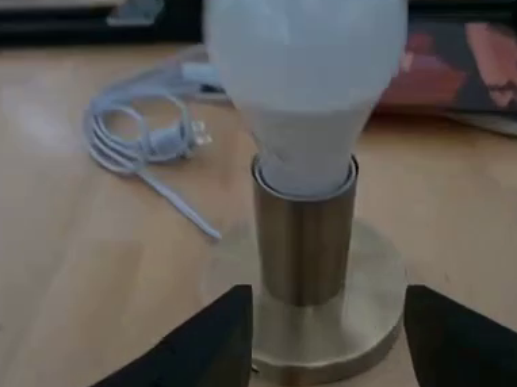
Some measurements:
How far are the tips of the gripper jaws from the metallic socket?
=> 5.7 cm
Need the vertical delta between the gripper's pointing axis and the bulb in gripper coordinates.
=> 6.3 cm up
For alignment with the bulb, what lateral step should the arm take?
=> 0.5 cm left
Would moving the gripper 1 cm in its pointing direction leave it still before the bulb? Answer yes or no.
=> yes
